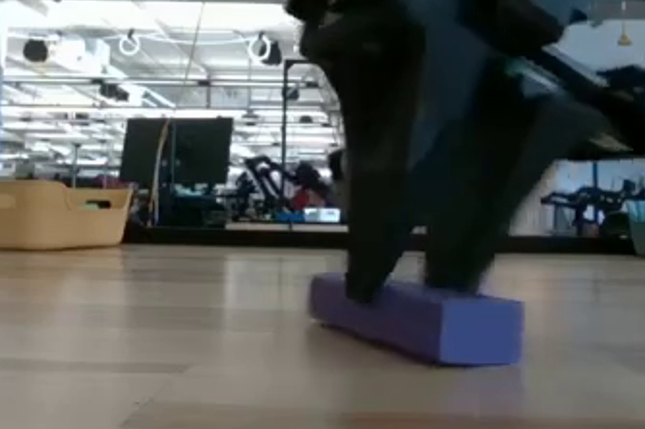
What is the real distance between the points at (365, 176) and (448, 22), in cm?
4.8
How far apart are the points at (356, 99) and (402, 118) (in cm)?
2.9
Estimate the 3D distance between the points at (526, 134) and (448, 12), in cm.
4.2
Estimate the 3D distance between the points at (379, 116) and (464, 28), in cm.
3.8
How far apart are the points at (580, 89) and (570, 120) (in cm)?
3.1
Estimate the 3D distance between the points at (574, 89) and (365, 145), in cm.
7.8
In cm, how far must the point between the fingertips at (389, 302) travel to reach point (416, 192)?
3.7
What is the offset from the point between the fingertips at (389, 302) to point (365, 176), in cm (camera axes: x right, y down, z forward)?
-0.7, -3.7, -0.7
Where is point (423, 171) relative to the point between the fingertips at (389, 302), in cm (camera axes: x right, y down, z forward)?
0.8, -3.9, -1.6
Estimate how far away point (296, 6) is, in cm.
23.9
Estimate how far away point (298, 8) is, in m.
0.24
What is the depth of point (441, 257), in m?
0.18
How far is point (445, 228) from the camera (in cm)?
19.0
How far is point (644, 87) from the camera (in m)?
0.20
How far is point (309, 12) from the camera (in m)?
0.24
